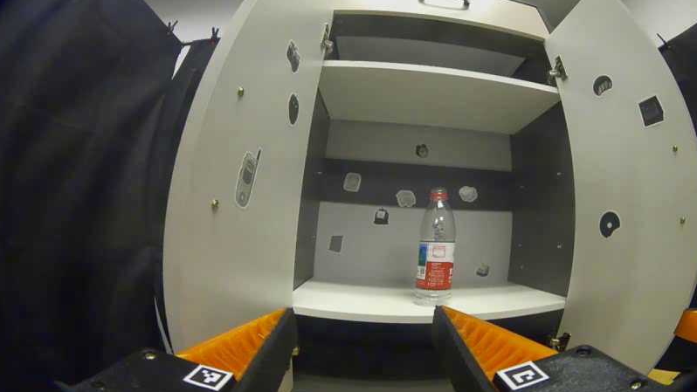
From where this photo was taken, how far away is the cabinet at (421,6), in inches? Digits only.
17.3

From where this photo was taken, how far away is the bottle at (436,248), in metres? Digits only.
0.433

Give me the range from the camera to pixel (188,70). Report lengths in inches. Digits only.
37.5

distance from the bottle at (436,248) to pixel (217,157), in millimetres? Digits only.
368

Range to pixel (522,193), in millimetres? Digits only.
589

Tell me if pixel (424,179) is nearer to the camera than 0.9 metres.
Yes

